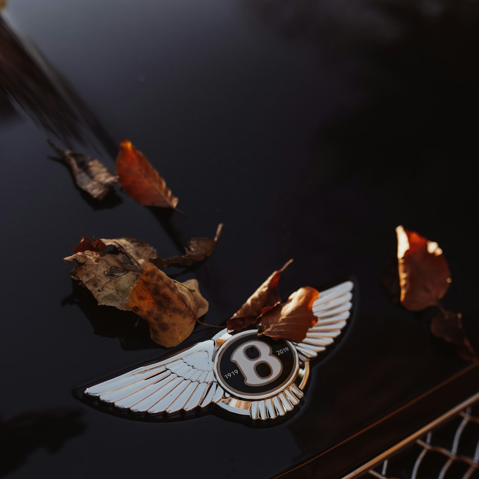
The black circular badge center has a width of 2 inches.
